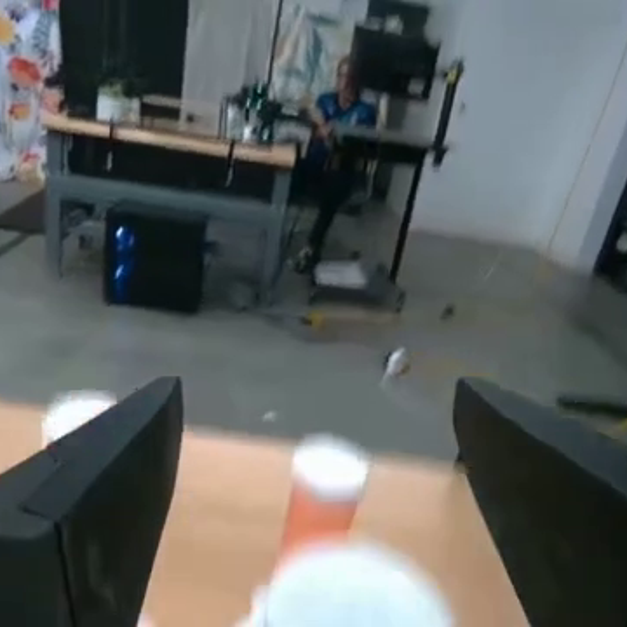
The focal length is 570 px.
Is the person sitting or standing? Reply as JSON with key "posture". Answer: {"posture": "sitting"}
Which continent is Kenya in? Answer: Kenya is in Africa.
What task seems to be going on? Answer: The gripper seems to be moving over a table with bottle-like items on it, perhaps to pick one up.
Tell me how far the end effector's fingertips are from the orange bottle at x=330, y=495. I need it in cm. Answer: 8.9
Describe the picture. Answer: A blurry view past two dark gripper fingers shows white-topped items on a light wooden table, with a person sitting by a desk and monitor across a grey floor.
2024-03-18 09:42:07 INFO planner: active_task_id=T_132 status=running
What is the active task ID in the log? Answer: The active task ID is T_132.
